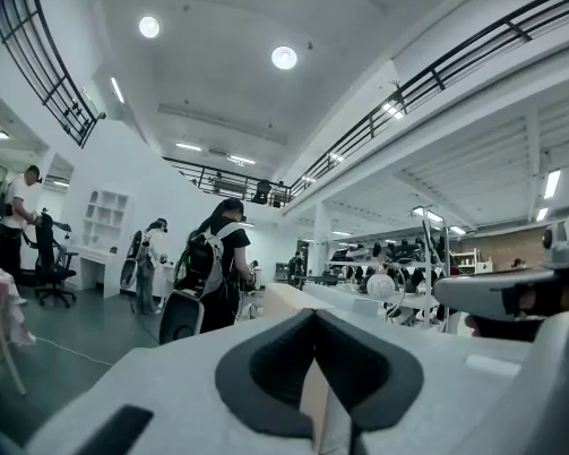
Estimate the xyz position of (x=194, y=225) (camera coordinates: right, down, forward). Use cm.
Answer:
(-184.1, -2.9, 336.0)

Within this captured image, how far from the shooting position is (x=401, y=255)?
1673 millimetres

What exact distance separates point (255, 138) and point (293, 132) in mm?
1619

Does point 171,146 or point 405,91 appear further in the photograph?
point 171,146

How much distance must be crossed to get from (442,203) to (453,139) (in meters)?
2.293

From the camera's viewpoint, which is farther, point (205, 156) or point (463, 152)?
point (205, 156)

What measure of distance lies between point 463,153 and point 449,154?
0.198 m

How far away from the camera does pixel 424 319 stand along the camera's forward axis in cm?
116.9

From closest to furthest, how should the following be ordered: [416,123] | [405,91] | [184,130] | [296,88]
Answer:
1. [416,123]
2. [405,91]
3. [296,88]
4. [184,130]

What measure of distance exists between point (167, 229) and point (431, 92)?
4.900 metres

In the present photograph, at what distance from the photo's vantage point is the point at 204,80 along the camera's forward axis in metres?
4.076

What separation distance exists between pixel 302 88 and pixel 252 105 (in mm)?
1821

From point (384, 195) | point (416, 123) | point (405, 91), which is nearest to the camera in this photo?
point (416, 123)

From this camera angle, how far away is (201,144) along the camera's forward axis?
23.172 ft

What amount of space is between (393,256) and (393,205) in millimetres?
2461

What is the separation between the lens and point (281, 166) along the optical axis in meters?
7.725

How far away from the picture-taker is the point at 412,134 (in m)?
1.459

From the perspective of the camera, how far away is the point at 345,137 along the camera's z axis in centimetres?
310.2

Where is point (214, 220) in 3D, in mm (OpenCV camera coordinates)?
(-542, -55, 1302)

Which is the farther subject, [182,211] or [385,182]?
[182,211]

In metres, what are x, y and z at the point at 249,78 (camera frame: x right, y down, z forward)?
(-1.153, -4.215, 3.977)

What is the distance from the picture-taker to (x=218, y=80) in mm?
4085

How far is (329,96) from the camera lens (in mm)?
3915
